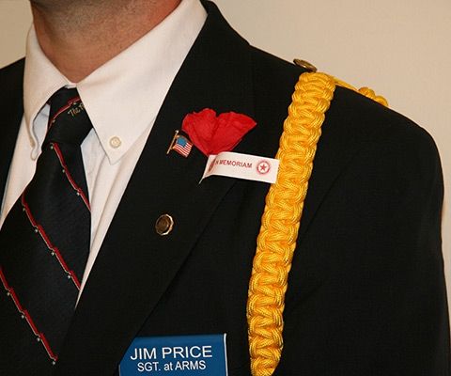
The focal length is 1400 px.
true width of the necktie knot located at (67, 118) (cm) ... 3.3
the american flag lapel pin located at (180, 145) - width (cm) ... 1.9
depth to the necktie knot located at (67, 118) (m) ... 1.180
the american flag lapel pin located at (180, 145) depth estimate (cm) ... 114.2
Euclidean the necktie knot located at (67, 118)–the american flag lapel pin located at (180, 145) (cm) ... 10.7
